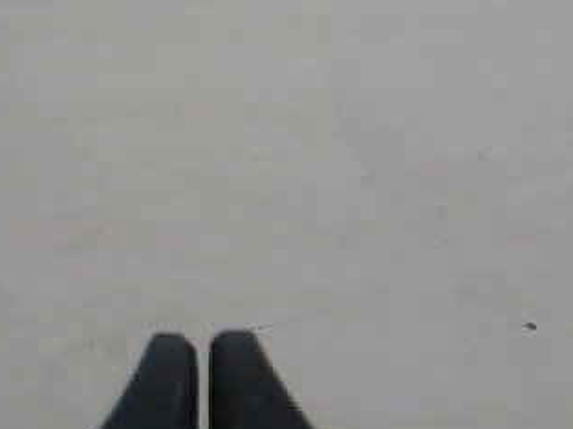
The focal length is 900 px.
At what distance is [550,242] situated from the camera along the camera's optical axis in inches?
16.20

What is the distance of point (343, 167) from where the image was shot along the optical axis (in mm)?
442

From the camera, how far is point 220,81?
49.5 centimetres

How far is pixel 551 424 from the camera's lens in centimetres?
33.7

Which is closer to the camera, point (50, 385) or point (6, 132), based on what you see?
point (50, 385)

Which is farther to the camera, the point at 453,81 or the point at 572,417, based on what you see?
the point at 453,81

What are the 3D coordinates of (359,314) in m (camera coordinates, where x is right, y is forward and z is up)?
(0.029, 0.368, -0.040)

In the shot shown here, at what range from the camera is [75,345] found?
34.3 centimetres

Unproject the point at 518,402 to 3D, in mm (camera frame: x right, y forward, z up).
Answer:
(83, 342, -67)

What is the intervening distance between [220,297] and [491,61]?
252 mm

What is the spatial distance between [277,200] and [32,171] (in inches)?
4.61

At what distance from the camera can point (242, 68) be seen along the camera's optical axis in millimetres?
507

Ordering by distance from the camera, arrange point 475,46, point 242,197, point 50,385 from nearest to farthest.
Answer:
point 50,385 → point 242,197 → point 475,46

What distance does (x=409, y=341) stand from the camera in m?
0.360

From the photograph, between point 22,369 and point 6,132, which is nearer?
point 22,369

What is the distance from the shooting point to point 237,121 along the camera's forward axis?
18.29 inches

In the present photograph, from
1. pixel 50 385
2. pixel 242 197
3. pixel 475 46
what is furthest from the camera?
pixel 475 46

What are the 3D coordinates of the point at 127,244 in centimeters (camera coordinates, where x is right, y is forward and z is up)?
(-6.9, 38.7, -1.3)

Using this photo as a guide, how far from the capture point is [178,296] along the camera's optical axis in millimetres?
366

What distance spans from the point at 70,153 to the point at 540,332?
0.745 ft

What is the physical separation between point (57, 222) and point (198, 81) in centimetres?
13.6

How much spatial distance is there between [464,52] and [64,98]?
0.773ft

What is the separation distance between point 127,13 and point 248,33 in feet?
0.253
